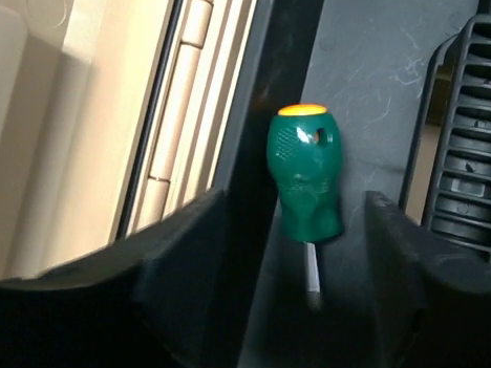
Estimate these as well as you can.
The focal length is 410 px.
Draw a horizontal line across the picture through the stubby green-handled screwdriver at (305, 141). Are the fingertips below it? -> Yes.
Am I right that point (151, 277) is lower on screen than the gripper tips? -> Yes.
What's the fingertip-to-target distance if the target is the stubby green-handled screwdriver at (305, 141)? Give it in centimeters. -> 4 centimeters.
